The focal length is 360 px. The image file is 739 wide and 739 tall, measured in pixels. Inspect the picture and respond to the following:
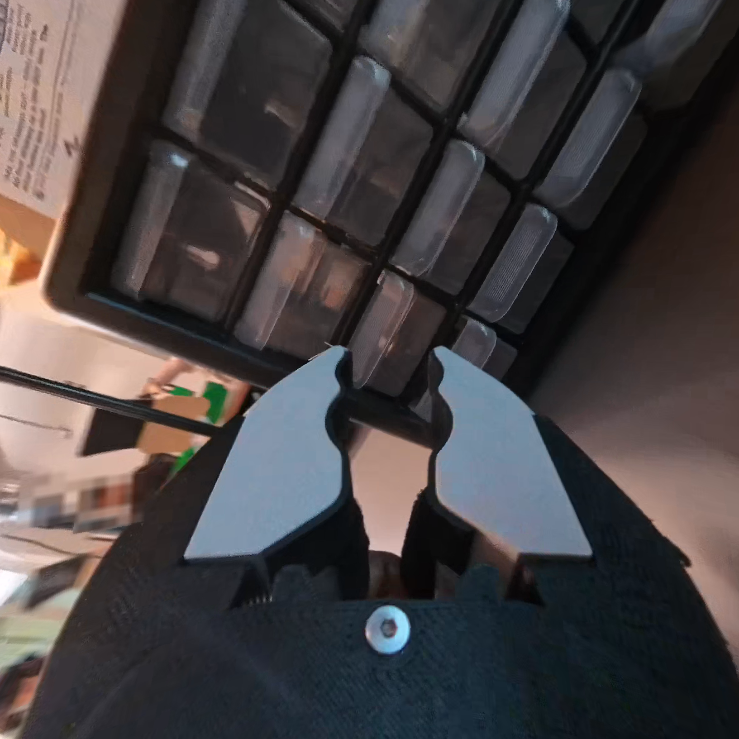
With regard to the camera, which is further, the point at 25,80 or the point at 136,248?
the point at 25,80

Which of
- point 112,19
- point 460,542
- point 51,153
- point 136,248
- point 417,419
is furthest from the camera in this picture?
point 51,153

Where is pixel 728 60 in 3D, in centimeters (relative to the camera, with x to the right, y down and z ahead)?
(15.7, -13.4, 15.3)

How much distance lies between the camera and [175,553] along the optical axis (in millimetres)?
64

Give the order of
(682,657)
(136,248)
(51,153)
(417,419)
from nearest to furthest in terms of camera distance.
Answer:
1. (682,657)
2. (136,248)
3. (417,419)
4. (51,153)

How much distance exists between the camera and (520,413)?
0.091m

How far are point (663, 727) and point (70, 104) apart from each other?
438 millimetres

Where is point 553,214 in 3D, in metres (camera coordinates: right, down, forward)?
(0.085, -0.071, 0.164)

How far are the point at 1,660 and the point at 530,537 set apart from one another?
17.600 feet

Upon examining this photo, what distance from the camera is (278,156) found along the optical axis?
14.2 centimetres

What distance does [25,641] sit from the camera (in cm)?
379.6

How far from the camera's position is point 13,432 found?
15.022 feet

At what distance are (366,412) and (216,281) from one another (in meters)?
0.085

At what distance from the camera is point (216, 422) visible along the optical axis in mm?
1925

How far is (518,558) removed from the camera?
0.195 feet

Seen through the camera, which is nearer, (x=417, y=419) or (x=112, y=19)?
(x=417, y=419)

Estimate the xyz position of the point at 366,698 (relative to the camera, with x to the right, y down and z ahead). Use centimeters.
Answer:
(0.0, 3.9, 4.2)

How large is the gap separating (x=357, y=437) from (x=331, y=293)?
0.810 feet

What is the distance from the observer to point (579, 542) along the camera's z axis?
0.200 feet

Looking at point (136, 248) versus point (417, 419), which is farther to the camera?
point (417, 419)

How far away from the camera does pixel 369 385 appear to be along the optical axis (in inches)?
7.17

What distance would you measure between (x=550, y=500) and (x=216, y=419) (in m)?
2.059

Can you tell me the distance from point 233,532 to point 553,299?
0.184 meters
